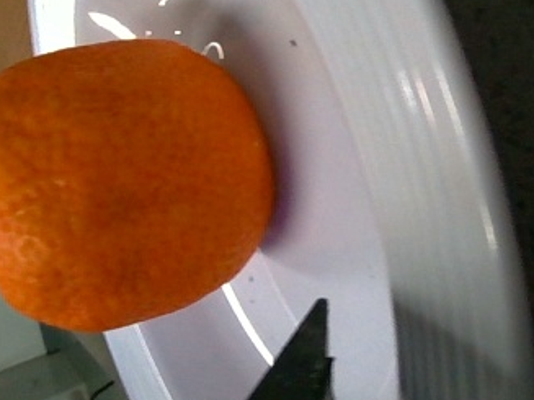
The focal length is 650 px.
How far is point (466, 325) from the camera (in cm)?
7.2
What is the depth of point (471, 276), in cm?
7.0
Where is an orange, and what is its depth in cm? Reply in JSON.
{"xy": [115, 167], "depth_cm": 12.7}
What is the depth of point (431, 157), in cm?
6.9
